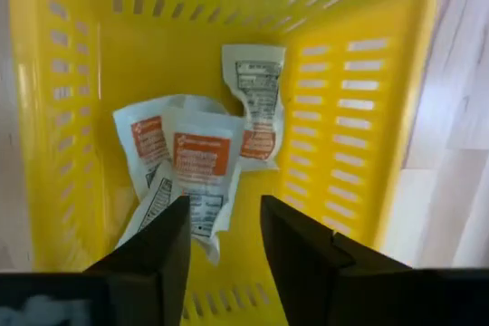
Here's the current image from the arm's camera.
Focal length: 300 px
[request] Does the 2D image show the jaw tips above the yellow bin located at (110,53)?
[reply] no
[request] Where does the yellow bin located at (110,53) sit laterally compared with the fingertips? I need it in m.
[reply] 0.048 m to the left
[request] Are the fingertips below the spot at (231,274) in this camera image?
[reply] no
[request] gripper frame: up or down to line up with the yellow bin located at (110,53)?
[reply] up
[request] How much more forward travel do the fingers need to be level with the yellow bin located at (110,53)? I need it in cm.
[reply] ~2.7 cm
